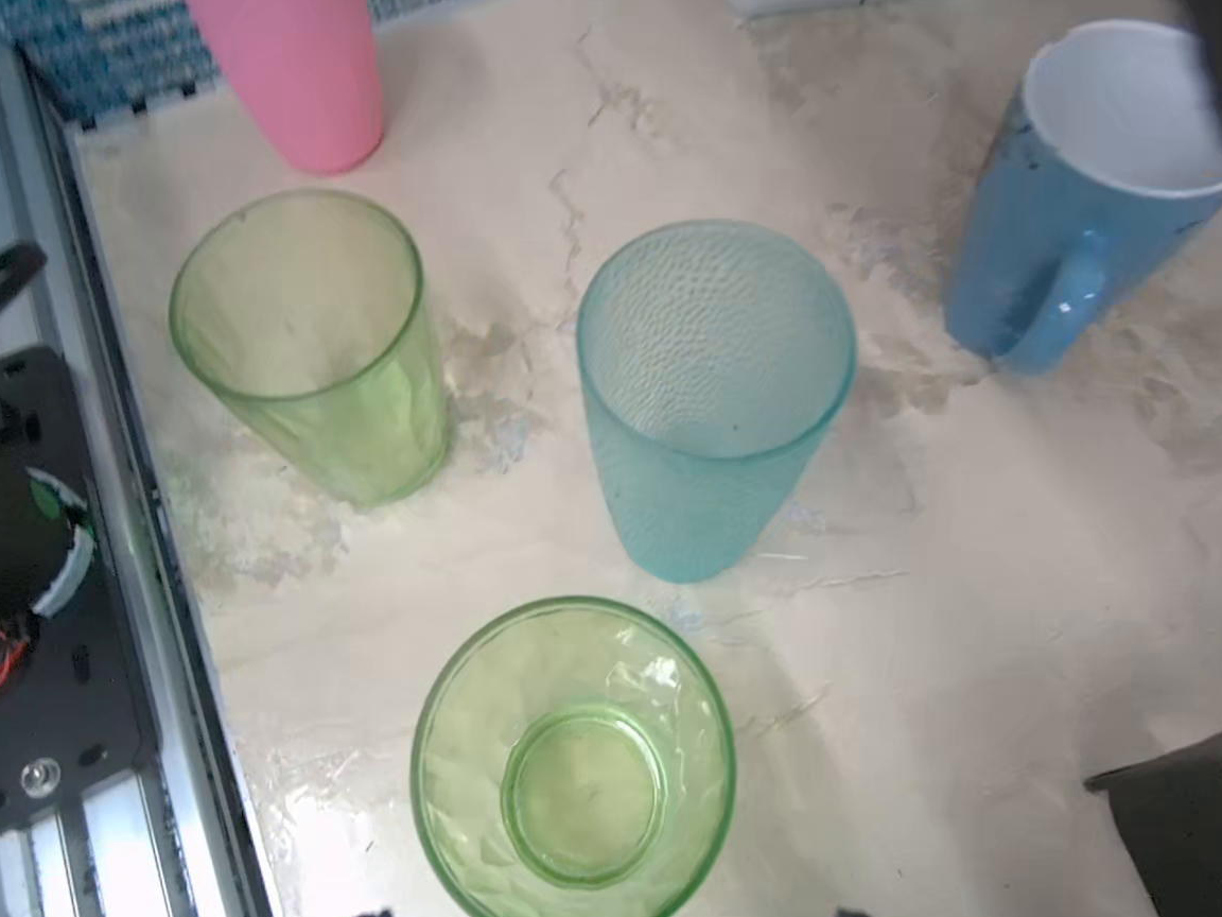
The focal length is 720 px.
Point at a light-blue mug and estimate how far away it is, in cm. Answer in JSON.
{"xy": [1078, 215], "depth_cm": 25.3}
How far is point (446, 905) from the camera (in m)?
0.258
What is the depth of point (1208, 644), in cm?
29.1
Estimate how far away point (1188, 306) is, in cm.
35.2
